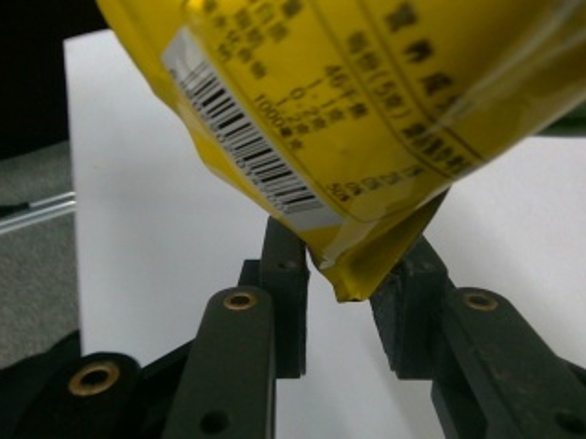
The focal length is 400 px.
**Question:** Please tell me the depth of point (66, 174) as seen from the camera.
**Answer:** 1.215 m.

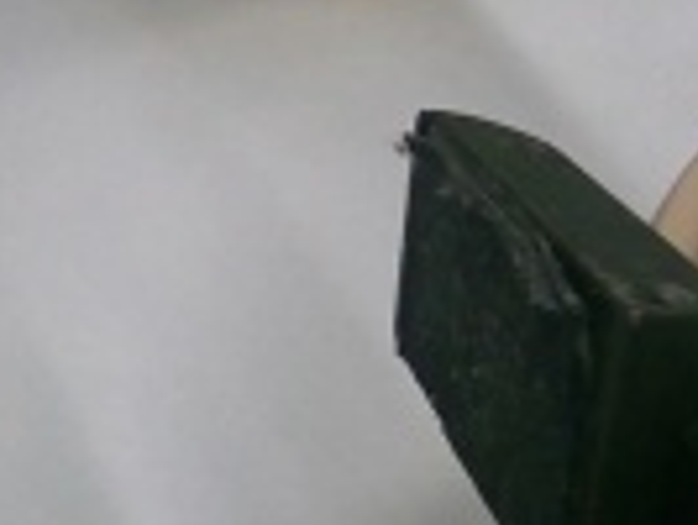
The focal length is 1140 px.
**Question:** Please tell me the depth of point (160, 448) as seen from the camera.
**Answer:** 0.203 m.

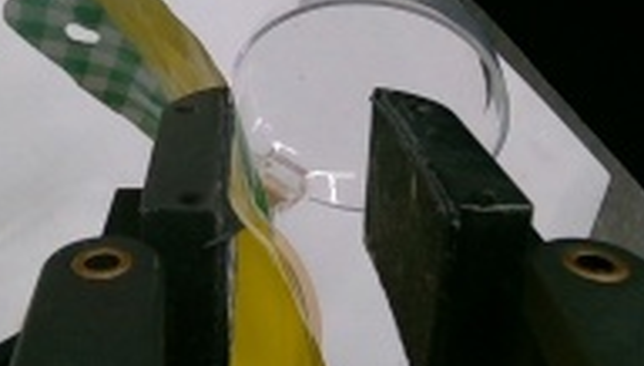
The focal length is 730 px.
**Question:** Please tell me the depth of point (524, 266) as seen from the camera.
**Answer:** 0.081 m.

